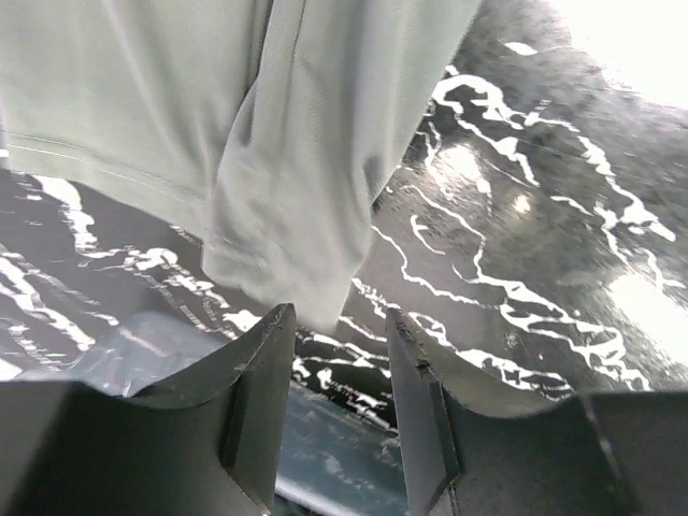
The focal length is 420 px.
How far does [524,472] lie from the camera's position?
4.2 cm

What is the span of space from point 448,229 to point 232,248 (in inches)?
4.74

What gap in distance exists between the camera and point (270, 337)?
4.22 inches

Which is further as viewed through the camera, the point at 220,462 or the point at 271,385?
the point at 271,385

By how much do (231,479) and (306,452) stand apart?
0.848 ft

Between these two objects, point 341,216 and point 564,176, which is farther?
point 341,216

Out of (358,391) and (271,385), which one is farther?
(358,391)

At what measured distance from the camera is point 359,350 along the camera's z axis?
285 millimetres

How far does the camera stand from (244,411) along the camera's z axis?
7.5 cm

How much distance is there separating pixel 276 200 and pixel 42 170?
0.481ft

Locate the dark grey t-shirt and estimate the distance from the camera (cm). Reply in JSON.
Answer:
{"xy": [312, 140], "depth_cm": 19.8}

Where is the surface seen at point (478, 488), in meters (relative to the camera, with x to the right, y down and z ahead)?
(0.018, 0.030, 0.055)

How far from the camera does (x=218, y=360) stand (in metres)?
0.092

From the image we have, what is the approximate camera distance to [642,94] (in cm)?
16.3

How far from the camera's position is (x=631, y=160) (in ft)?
0.586

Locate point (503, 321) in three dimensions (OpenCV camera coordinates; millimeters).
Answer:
(93, 35, 246)

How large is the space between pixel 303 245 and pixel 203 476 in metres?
0.178

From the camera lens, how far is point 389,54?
6.77 inches
